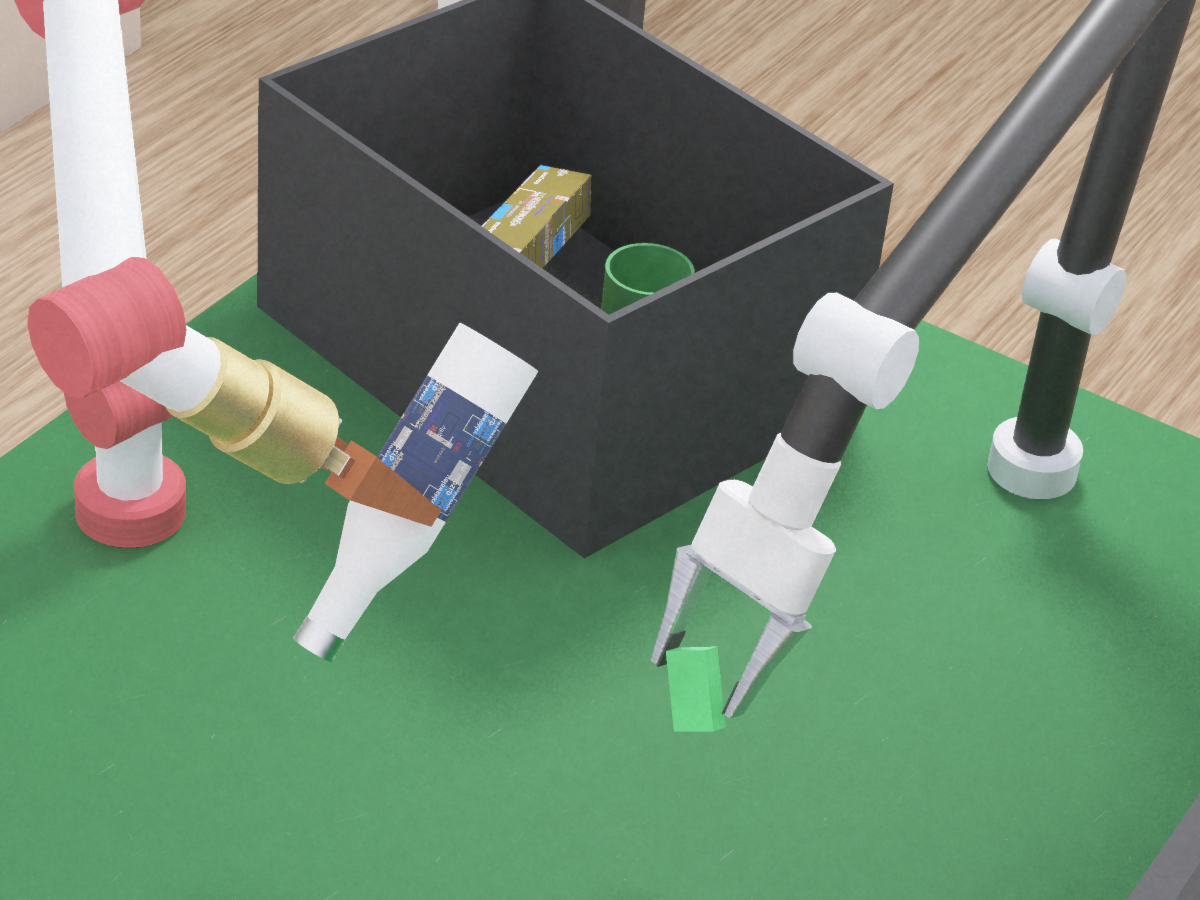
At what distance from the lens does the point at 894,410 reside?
2289mm

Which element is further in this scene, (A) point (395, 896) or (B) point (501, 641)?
(B) point (501, 641)

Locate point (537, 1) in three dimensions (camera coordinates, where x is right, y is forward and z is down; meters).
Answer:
(-0.053, 2.367, -0.378)

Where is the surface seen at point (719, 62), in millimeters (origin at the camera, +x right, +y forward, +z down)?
(170, 4000, -551)

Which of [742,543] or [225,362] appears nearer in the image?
[225,362]

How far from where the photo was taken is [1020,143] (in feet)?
6.027

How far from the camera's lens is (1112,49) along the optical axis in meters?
1.896

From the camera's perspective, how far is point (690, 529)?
2.151 m

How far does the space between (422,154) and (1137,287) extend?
5.033ft

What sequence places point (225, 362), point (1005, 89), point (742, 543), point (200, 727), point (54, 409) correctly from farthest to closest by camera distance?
point (1005, 89) > point (54, 409) > point (200, 727) > point (742, 543) > point (225, 362)

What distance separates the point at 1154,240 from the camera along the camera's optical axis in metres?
3.734

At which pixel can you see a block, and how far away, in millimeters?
(695, 689), 1841 millimeters

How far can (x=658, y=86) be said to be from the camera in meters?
2.299

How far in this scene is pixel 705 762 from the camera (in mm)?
1956

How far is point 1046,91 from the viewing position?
6.110 ft

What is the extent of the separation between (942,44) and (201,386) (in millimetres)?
2593

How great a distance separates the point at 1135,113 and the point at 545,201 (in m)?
0.502

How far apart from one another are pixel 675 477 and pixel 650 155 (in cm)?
33.1
